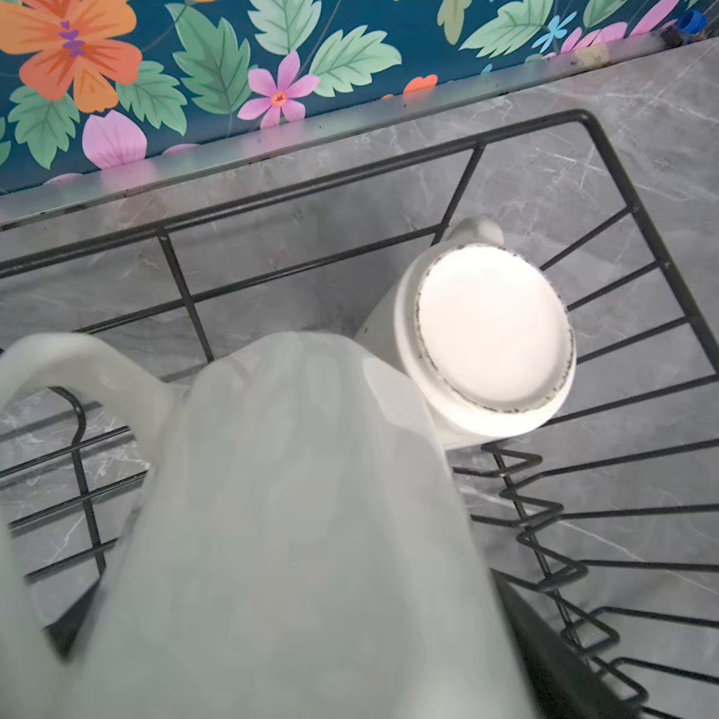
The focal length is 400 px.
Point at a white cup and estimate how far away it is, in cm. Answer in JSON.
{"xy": [468, 325], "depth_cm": 15.0}
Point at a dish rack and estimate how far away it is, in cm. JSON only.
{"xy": [596, 650], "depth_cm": 24.1}
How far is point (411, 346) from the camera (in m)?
0.145
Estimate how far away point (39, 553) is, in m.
0.216
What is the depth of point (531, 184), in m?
0.320
